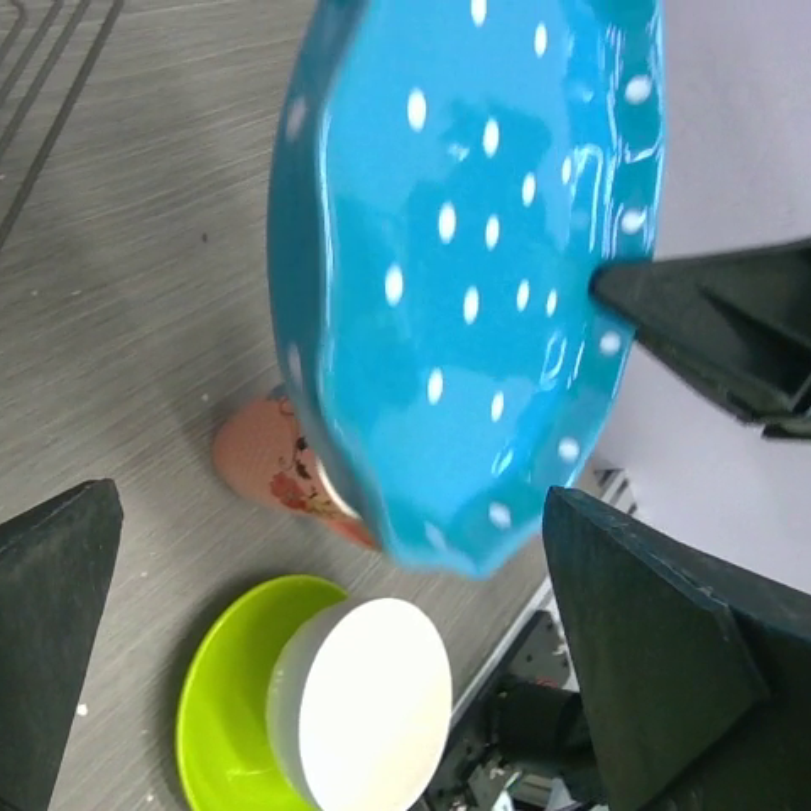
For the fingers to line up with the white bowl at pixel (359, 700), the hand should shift 13 millimetres to the right.
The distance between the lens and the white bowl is 386 millimetres.
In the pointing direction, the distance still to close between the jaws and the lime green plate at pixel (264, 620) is 94 millimetres.
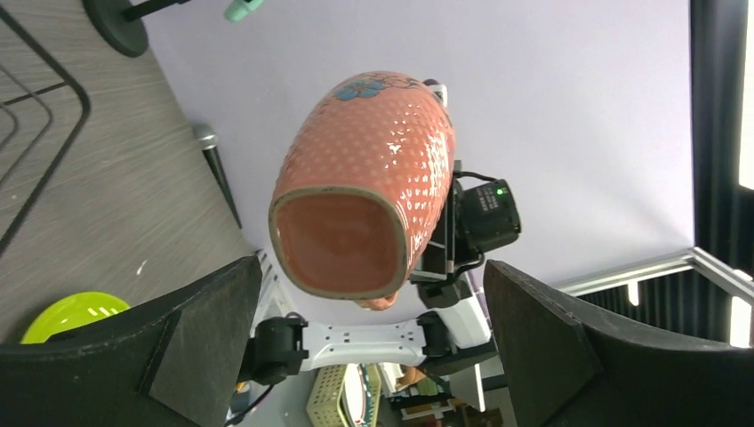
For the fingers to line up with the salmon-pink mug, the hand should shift 2 millimetres to the left.
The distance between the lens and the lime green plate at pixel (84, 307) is 397 millimetres.
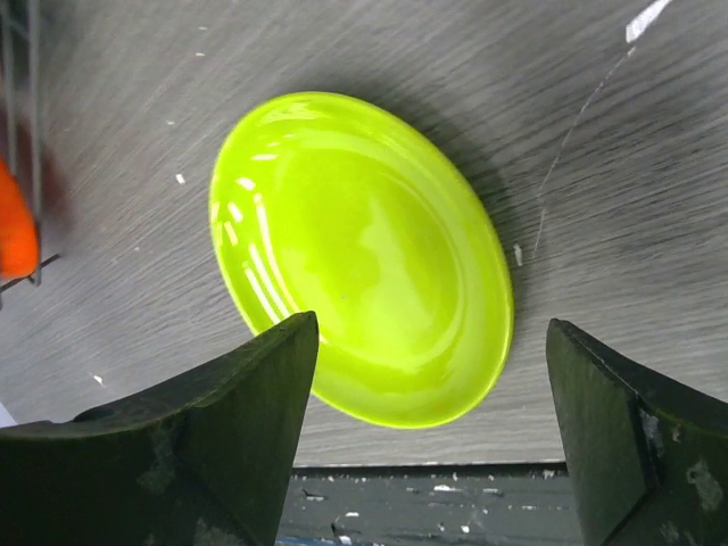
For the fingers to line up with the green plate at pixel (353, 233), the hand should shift 33 millimetres to the left.
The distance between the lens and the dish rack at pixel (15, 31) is 264 millimetres.
